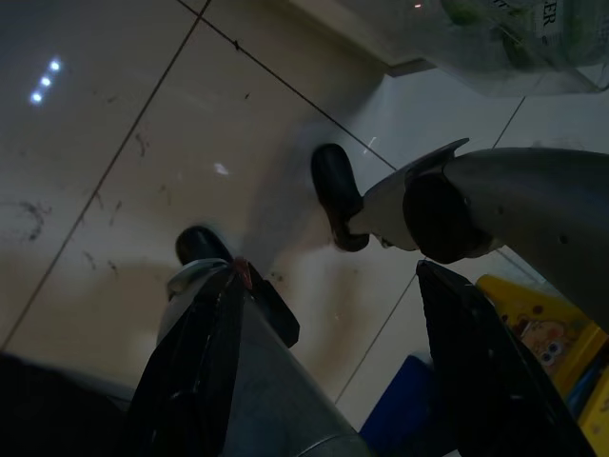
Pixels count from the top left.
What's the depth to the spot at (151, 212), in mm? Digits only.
582
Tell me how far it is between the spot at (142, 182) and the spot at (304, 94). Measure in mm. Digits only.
283
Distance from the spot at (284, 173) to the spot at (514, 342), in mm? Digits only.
566
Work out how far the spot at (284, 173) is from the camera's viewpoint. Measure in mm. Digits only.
627
